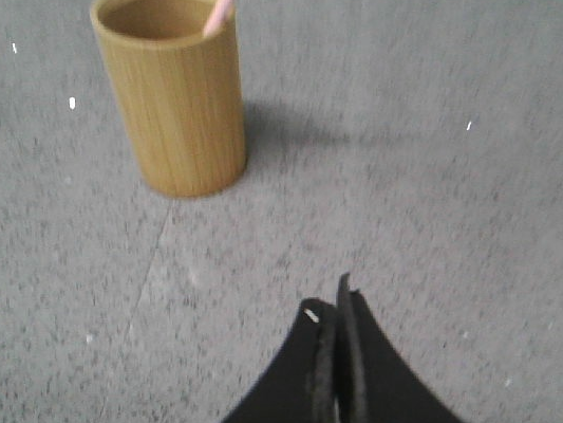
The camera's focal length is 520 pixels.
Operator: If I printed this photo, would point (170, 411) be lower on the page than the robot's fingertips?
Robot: yes
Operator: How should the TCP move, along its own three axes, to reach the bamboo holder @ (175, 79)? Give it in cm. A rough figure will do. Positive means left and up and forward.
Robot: [9, 3, 20]
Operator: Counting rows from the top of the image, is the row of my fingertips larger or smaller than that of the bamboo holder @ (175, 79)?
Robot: larger
